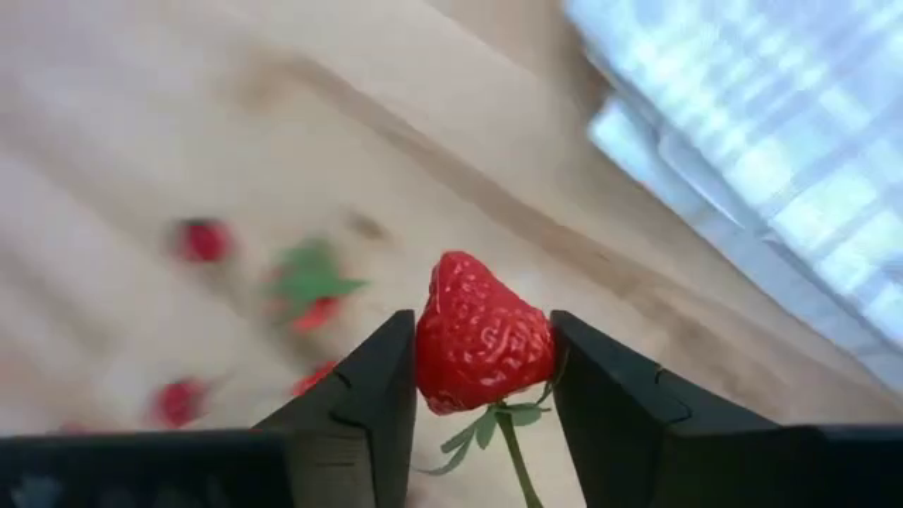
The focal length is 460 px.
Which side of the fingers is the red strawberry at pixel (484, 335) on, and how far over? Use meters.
Left 0.003 m.
